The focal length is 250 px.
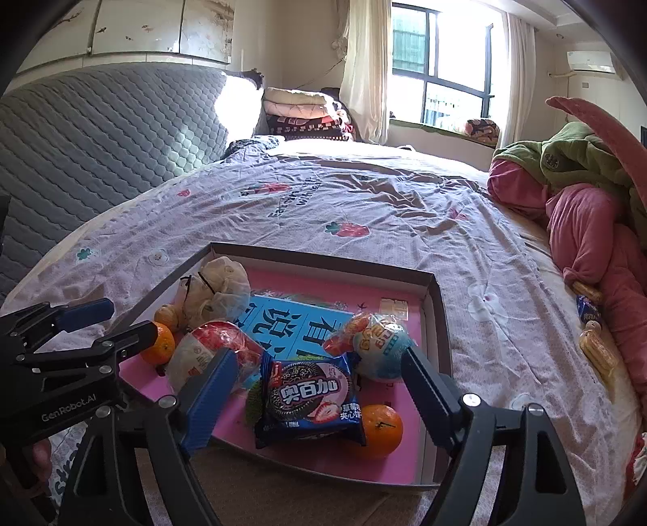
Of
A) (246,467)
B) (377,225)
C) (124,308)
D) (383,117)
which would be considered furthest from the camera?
(383,117)

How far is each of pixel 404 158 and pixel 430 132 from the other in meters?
1.62

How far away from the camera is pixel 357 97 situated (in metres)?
1.91

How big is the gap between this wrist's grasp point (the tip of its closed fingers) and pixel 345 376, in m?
0.03

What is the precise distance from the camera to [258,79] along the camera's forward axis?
1.29 m

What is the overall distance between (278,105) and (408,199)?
152.3cm

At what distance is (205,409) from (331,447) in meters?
0.10

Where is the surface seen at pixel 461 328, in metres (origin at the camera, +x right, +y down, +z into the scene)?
(0.151, 0.048, 0.235)

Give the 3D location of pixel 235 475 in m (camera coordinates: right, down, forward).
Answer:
(-0.058, 0.130, 0.124)

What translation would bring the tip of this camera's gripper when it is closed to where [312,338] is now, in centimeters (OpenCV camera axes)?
(-0.9, 1.4, 9.7)

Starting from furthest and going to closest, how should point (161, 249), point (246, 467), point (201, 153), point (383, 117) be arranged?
point (383, 117), point (201, 153), point (161, 249), point (246, 467)

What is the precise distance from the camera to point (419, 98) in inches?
93.73

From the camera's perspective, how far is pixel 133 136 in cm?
56.7

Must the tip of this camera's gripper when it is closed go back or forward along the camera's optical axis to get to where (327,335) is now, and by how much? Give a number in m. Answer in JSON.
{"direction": "forward", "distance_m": 0.100}

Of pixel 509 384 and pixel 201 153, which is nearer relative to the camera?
pixel 509 384

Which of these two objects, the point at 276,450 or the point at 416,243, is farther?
the point at 416,243

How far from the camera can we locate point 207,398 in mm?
78

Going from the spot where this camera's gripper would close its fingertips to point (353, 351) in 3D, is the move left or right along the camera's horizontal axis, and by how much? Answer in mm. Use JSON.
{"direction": "right", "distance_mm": 22}

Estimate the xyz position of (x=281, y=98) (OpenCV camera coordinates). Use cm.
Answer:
(-29.0, -134.1, 142.7)

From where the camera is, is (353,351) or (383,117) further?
(383,117)

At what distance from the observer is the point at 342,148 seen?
114.3 centimetres

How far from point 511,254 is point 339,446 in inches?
16.79

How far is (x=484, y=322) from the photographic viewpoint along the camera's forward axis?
0.24 m

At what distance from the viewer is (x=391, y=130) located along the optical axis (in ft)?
7.24

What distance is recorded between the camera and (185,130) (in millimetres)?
812

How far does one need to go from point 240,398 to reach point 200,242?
0.945 feet

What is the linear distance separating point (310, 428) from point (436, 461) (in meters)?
0.09
